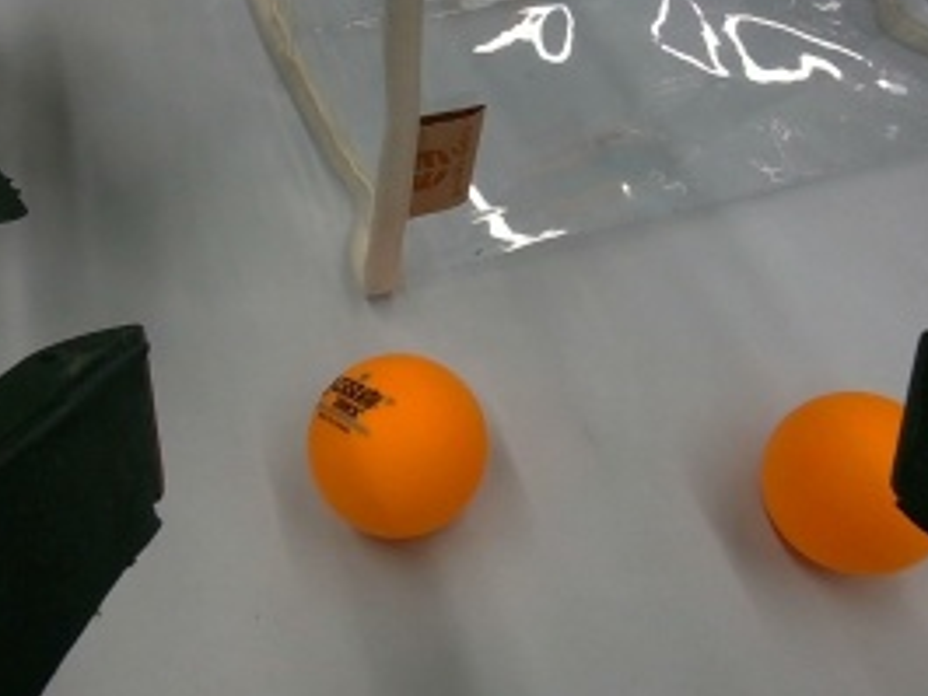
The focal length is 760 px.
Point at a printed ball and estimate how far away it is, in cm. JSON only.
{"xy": [397, 445], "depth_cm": 15.2}
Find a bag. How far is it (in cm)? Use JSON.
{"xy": [397, 61], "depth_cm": 14.6}
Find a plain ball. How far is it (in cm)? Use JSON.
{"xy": [842, 480], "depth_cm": 15.8}
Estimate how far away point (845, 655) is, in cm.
16.8
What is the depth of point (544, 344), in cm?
21.0
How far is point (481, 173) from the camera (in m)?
0.24
